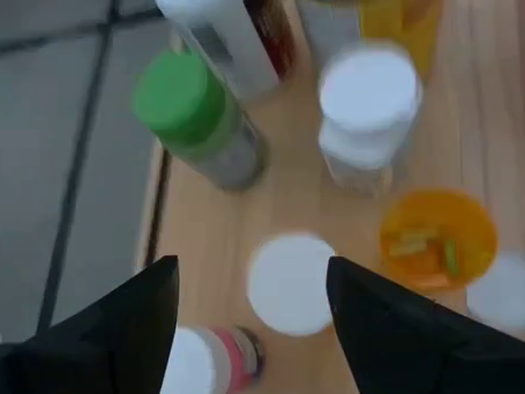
Input: The green bottle located at x=186, y=108 is the destination. Which way should the white supplement bottle located at x=370, y=91 be pushed: left or right?
Output: Left
Input: Which horizontal direction in the frame leads the white supplement bottle located at x=370, y=91 to the white cap located at x=286, y=284?
Output: Left
Input: Is a finger opening of 2 cm wide enough for the green bottle located at x=186, y=108?
Output: No
